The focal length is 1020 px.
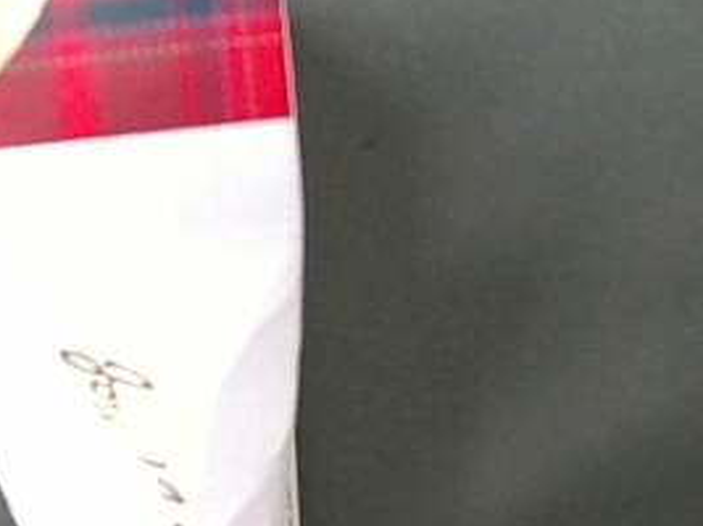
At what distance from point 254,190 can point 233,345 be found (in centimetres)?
1.8

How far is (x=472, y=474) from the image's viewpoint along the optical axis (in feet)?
0.659

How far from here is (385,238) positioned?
0.637 feet

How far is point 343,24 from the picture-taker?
0.190m

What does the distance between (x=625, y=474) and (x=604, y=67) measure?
0.256 ft

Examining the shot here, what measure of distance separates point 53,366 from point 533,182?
0.361 ft

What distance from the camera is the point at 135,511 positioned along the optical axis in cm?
11.2

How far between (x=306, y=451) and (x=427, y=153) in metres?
0.061

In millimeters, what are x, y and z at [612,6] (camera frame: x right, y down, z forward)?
(46, -45, 193)

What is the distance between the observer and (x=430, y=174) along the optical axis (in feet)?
0.635

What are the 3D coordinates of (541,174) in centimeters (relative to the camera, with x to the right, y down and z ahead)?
(3.5, -1.6, 19.5)

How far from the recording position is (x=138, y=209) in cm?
11.2

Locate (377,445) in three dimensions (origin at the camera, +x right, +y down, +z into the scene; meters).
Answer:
(0.005, 0.036, 0.199)

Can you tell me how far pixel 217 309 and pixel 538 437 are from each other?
105 millimetres

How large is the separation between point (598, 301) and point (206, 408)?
0.350ft

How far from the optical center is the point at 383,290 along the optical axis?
0.195 m

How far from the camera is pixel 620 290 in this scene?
7.84 inches

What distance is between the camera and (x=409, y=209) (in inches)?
7.64
